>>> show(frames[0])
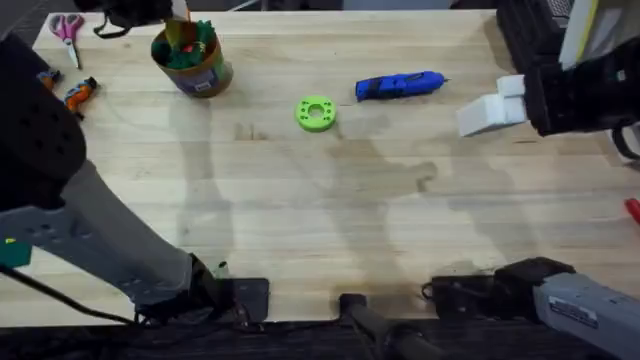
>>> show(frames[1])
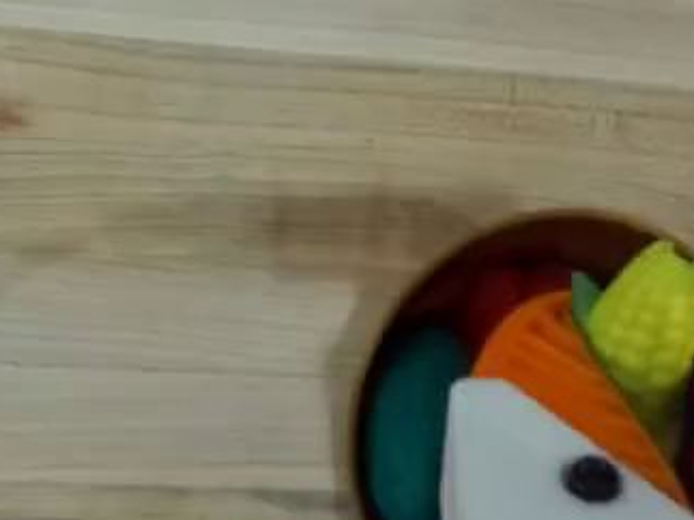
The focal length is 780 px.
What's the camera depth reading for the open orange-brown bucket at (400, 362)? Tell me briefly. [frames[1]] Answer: Depth: 23.1 centimeters.
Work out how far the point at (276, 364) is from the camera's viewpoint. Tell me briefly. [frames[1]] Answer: Roughly 32.8 centimeters.
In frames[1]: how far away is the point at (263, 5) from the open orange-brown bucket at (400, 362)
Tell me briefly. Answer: I'd say 18.9 centimeters.
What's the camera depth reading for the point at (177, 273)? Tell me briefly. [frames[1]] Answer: It's 33.2 centimeters away.
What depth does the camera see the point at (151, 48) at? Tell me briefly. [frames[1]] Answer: Estimated at 34.4 centimeters.
